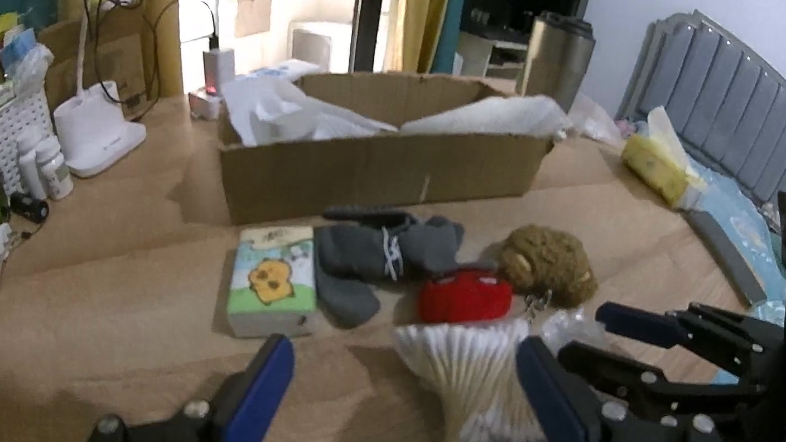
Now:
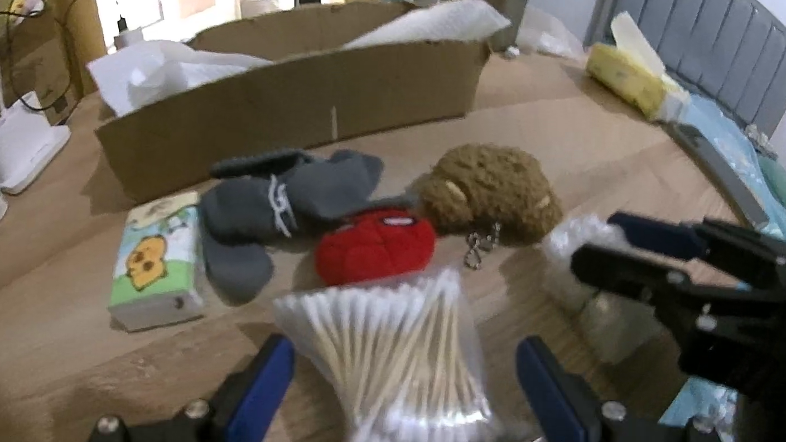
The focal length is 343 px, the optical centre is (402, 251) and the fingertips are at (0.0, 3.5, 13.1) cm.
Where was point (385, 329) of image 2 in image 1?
[483, 358]
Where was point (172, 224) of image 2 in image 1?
[294, 252]
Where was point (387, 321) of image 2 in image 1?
[485, 352]
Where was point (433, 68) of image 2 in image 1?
[509, 156]
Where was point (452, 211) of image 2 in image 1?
[519, 278]
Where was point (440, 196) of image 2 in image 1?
[512, 265]
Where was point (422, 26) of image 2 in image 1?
[501, 116]
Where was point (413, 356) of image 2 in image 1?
[500, 378]
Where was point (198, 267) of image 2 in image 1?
[314, 292]
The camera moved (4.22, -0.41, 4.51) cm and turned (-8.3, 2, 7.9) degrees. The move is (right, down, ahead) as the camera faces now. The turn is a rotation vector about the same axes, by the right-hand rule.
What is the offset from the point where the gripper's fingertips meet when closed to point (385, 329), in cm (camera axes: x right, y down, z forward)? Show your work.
Match in image 1: (483, 358)
Lens distortion: small
With the camera's turn undone = (483, 358) rotated by (8.3, -2, -7.9) degrees = (478, 294)
Parallax in x = 478 − 385 = 93 px
Pixels from centre = 478 − 402 = 76 px
Depth = (focal length × move right − pixels from centre × move ahead) ÷ parallax = (343 × 4.22 − 76 × 4.51) ÷ 93 = (1447.46 − 342.76) ÷ 93 = 1104.7 ÷ 93 = 11.9 cm
Right of the camera = (x − centre x) × depth ÷ focal length = (385 − 402) × 11.9 ÷ 343 = -0.6 cm
Down from the camera = (y − centre y) × depth ÷ focal length = (329 − 251) × 11.9 ÷ 343 = 2.7 cm
Offset = (right, down, depth) − fingertips = (-0.6, 2.7, 11.9) − (0.0, 3.5, 13.1) = (-0.6, -0.8, -1.2) cm
Between the fingers? maybe
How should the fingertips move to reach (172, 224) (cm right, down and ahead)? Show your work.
Match in image 1: (294, 252)
Lens distortion: too large to triangulate
Depth ≈ 13.8 cm
Right of the camera ≈ -11.1 cm
Down from the camera ≈ -1.3 cm
Offset = (right, down, depth) − fingertips = (-11.1, -1.3, 13.8) − (0.0, 3.5, 13.1) = (-11.1, -4.8, 0.7) cm
Between the fingers? no
